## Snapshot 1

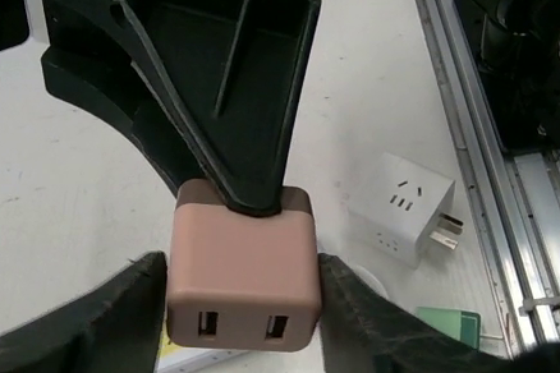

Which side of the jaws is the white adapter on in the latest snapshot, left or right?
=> right
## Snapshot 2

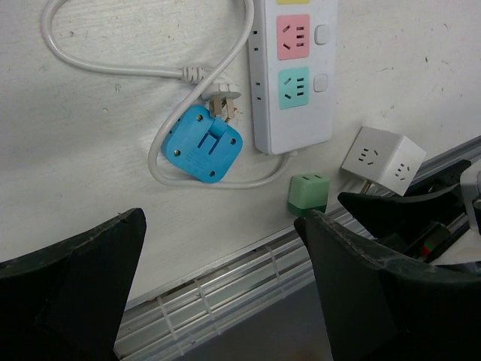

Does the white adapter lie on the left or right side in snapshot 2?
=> right
